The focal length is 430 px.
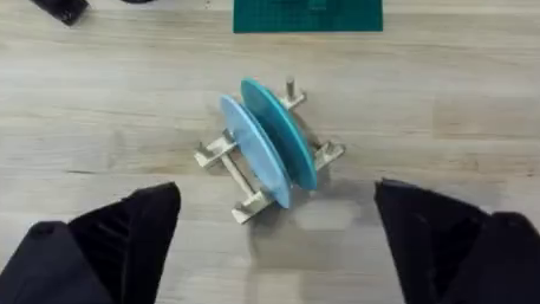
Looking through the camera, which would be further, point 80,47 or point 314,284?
point 80,47

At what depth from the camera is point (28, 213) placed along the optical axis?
0.451 meters

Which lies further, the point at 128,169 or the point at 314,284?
the point at 128,169

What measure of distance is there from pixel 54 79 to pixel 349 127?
0.322 metres

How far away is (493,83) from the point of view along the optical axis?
1.454 ft

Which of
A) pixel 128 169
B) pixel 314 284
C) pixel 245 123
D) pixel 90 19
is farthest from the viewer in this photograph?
pixel 90 19

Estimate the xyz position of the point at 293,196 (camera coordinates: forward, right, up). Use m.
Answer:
(0.436, 0.024, -0.046)

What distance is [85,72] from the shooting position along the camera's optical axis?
47.5 cm

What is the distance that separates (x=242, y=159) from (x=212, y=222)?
72mm

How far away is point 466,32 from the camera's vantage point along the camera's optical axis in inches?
17.91

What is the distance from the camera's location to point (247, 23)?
47.1 cm

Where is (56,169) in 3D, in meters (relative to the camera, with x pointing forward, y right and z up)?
(0.458, -0.225, -0.019)

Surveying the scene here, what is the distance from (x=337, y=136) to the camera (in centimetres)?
44.4

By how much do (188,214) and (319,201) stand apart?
0.438 feet

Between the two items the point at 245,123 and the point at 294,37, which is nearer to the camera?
the point at 245,123

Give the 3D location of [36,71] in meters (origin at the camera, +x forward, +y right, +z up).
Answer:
(0.479, -0.257, 0.088)

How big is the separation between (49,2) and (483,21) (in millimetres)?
458

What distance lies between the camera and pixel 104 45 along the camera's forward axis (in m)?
0.479

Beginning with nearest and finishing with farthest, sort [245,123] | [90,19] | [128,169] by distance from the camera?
[245,123]
[128,169]
[90,19]

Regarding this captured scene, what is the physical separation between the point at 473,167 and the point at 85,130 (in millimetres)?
402

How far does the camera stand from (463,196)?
425 millimetres

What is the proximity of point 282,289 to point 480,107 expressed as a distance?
271 mm

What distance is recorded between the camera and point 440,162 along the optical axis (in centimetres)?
43.2
